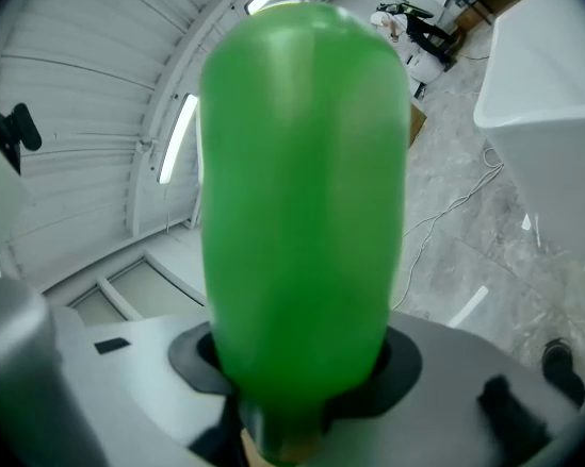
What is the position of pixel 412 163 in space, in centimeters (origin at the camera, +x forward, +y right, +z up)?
(150.6, 141.0, 79.5)

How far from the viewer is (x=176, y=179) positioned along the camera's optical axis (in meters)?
2.402

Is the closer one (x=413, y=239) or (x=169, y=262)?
(x=413, y=239)

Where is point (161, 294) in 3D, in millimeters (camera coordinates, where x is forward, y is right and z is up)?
(1920, -1901, -923)

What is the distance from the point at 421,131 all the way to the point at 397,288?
2040 mm

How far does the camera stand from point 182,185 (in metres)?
2.650

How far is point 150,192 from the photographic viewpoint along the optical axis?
1993 millimetres

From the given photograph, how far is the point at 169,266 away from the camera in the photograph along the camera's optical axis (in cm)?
213.8

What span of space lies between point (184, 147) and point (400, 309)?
3372 mm

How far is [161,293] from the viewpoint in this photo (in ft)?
6.337

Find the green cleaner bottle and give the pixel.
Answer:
[302,193]

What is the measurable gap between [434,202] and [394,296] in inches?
30.77

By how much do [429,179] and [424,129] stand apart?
3.357ft

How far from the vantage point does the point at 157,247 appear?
2.242m

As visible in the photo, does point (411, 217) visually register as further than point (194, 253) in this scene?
No

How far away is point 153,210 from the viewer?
2.257 meters

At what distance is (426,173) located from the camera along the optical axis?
120.4 centimetres

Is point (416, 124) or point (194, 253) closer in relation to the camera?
point (416, 124)
